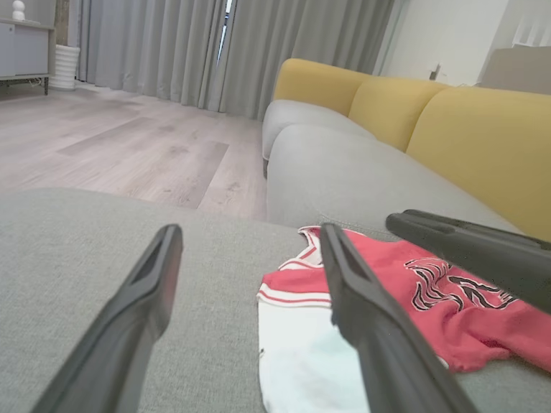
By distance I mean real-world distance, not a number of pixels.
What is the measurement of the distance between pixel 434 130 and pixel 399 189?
0.80 m

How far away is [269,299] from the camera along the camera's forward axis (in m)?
0.30

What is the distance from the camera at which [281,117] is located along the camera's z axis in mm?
1948

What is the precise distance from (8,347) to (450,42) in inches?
99.57

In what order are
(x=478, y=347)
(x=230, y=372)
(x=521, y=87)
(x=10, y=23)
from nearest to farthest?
(x=230, y=372)
(x=478, y=347)
(x=521, y=87)
(x=10, y=23)

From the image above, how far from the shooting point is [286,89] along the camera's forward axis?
2.81m

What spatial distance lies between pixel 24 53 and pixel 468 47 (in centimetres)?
268.3

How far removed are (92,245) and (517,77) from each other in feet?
6.02

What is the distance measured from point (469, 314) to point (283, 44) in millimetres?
3550

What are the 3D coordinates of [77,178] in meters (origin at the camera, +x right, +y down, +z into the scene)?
(-0.784, -0.111, 1.338)

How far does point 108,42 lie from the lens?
3.34 metres

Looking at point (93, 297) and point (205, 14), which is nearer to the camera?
point (93, 297)

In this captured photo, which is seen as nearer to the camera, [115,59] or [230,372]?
[230,372]

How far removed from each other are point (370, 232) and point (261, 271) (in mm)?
381

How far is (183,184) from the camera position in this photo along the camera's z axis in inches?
61.13

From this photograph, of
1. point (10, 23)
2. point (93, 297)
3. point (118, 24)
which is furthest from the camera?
point (118, 24)

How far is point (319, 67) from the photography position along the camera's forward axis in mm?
2749

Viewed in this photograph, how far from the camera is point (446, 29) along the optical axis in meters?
2.25

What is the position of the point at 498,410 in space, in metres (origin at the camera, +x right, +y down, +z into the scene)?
(0.159, 0.146, 0.256)

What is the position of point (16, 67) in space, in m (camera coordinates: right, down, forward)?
(-1.661, -0.900, 2.106)

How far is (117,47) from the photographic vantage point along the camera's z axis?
3364 millimetres

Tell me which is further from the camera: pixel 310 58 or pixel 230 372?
pixel 310 58

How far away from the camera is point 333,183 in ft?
2.67
